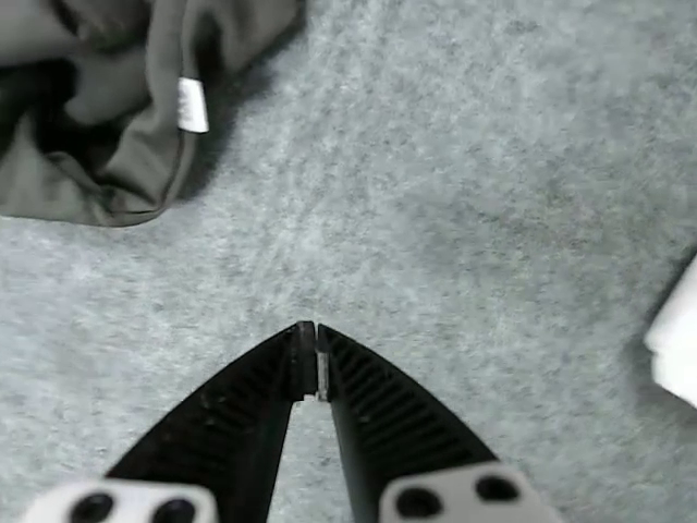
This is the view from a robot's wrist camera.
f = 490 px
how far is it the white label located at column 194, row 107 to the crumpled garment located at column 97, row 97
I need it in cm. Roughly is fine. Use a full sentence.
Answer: The distance separating the white label located at column 194, row 107 and the crumpled garment located at column 97, row 97 is roughly 4 cm.
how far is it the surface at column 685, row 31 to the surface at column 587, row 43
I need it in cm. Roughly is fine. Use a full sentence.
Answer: The distance separating the surface at column 685, row 31 and the surface at column 587, row 43 is roughly 3 cm.
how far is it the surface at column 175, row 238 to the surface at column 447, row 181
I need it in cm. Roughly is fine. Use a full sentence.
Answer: The distance separating the surface at column 175, row 238 and the surface at column 447, row 181 is roughly 11 cm.
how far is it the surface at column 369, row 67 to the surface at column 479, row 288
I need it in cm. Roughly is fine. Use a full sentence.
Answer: The distance separating the surface at column 369, row 67 and the surface at column 479, row 288 is roughly 9 cm.
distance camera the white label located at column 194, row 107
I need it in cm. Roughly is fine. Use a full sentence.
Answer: The camera is separated from the white label located at column 194, row 107 by 15 cm.
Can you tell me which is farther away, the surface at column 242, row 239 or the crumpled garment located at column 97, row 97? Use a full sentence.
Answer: Of the surface at column 242, row 239 and the crumpled garment located at column 97, row 97, the camera is farther from the surface at column 242, row 239.
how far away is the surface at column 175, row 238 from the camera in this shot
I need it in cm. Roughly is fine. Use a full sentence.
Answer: From the lens, the surface at column 175, row 238 is about 19 cm away.
